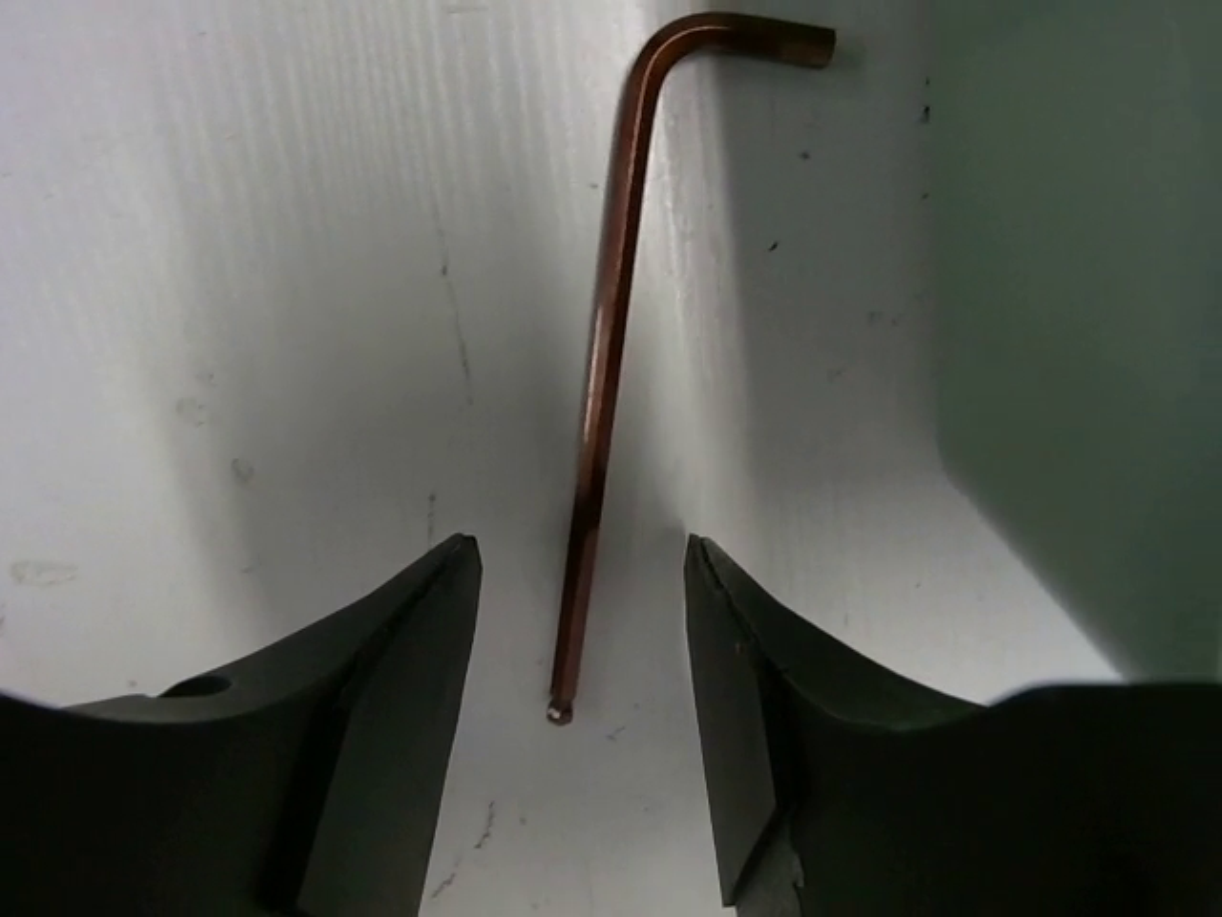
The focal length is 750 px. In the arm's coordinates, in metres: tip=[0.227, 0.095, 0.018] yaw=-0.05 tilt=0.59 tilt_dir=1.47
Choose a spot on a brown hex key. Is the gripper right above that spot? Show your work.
Brown hex key: at (732, 33)
Where the gripper would land: (580, 537)
Gap right in the image: about 0.026 m
Gap up in the image: about 0.094 m
Image right, in the arm's axes = (cos(yaw), sin(yaw)) = (cos(-0.05), sin(-0.05)) = (0.999, -0.050)
Image up, in the arm's axes = (-sin(yaw), cos(yaw)) = (0.050, 0.999)
Move = gap right * image right + gap up * image up = 0.026 * (0.999, -0.050) + 0.094 * (0.050, 0.999) = (0.031, 0.093) m
Target = tip + move = (0.227, 0.095) + (0.031, 0.093) = (0.258, 0.188) m
Distance to move = sqrt(0.031^2 + 0.093^2) = 0.098 m
Lined up (within 0.02 m)? 0.098 >= 0.02, so no
